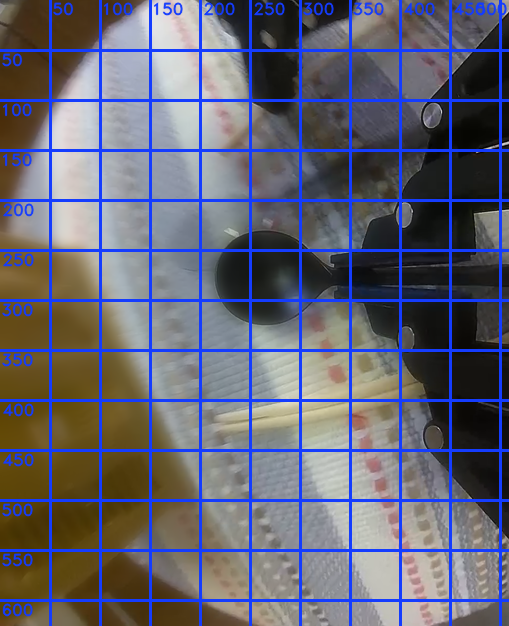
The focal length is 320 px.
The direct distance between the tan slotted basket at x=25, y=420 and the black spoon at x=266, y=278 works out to 12.0 centimeters.
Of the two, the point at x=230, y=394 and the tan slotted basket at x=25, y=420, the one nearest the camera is the tan slotted basket at x=25, y=420.
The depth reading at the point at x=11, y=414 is 9.9 centimeters.
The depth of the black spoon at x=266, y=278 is 12.6 centimeters.
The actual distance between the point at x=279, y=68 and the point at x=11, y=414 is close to 20.1 centimeters.
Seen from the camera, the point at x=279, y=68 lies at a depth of 12.4 centimeters.
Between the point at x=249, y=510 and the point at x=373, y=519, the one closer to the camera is the point at x=373, y=519.
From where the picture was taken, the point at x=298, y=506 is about 15.7 centimeters away.
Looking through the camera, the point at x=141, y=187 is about 18.9 centimeters away.
